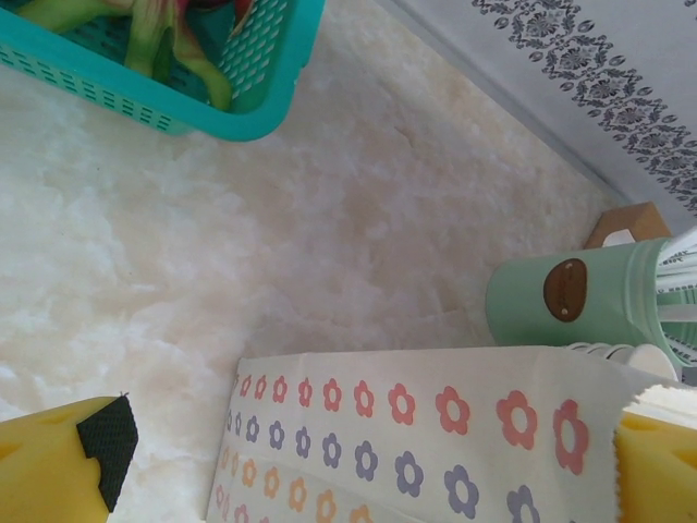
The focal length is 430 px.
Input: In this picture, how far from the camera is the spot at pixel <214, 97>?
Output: 0.249 metres
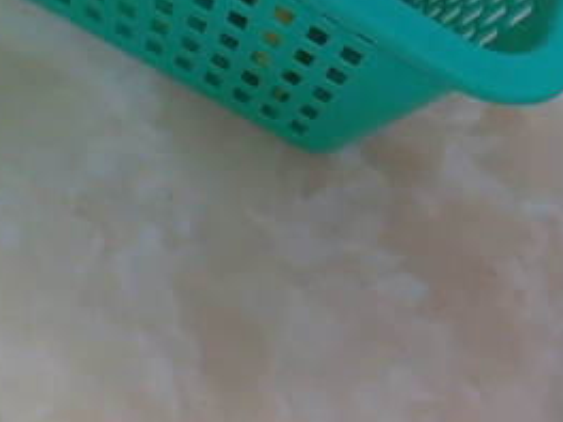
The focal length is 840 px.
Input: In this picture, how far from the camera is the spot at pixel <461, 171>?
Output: 0.332 metres
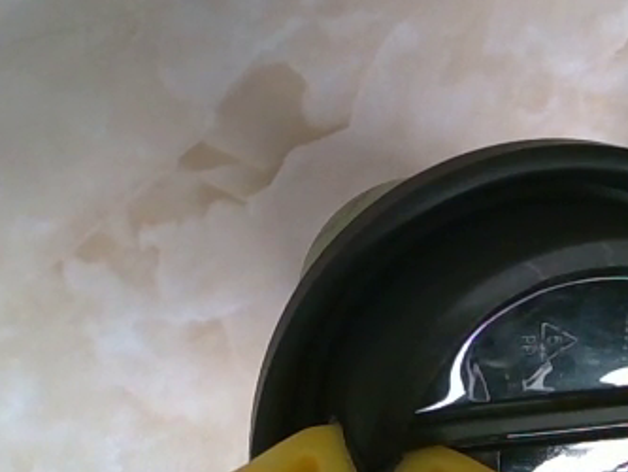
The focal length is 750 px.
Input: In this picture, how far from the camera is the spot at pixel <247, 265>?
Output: 0.206 metres
